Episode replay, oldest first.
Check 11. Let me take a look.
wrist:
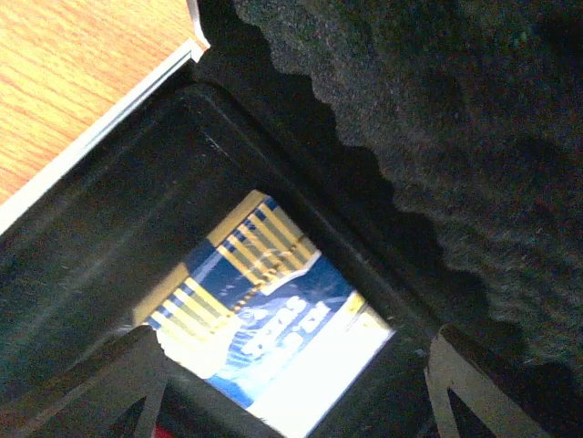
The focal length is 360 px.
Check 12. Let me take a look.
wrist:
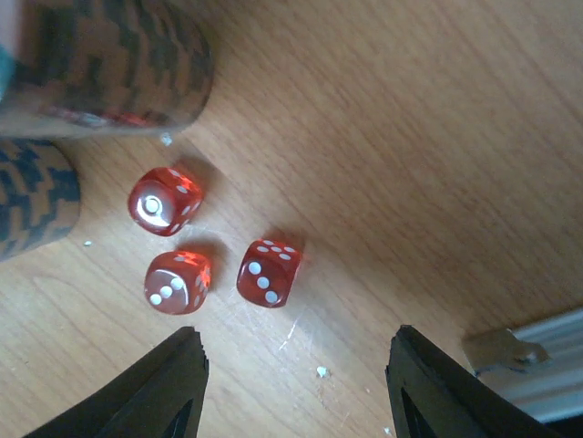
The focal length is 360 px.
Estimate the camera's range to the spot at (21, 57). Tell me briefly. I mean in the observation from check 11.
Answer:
Depth: 13.6 cm.
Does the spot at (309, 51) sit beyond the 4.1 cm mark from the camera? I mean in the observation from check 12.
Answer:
Yes
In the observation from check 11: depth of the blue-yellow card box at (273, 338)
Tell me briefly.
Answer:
Estimated at 14.6 cm.
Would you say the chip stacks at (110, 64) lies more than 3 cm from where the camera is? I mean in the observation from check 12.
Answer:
Yes
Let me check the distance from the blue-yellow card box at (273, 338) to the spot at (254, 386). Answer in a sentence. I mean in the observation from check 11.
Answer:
That's roughly 2.2 cm.
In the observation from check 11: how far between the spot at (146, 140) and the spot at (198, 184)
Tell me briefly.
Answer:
Around 2.8 cm, point to point.
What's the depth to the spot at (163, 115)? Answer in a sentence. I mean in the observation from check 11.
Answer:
Its depth is about 13.4 cm.
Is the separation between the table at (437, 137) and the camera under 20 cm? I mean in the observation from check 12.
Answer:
Yes
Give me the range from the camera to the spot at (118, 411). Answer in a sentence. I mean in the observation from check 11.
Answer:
The spot at (118, 411) sits about 6.7 cm away.
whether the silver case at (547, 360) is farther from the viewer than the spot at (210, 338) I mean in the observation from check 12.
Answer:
No
